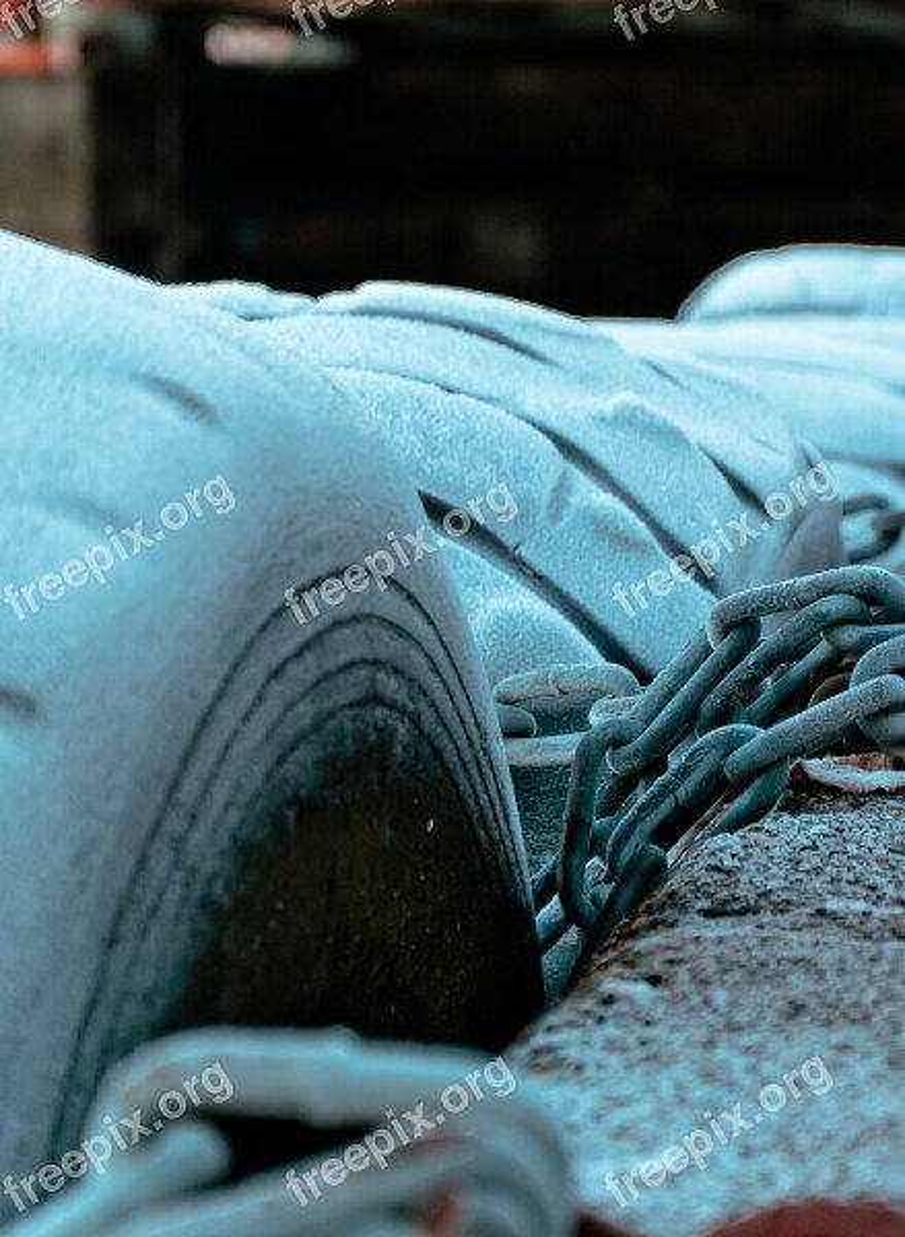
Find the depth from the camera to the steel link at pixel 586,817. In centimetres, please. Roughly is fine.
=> 155
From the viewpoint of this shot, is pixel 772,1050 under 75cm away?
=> no
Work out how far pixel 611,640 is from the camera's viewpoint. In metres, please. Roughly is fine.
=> 1.86
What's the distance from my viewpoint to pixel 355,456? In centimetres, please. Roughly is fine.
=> 132
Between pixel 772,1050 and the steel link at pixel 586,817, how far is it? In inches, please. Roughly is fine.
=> 12
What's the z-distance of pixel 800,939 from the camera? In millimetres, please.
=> 1387
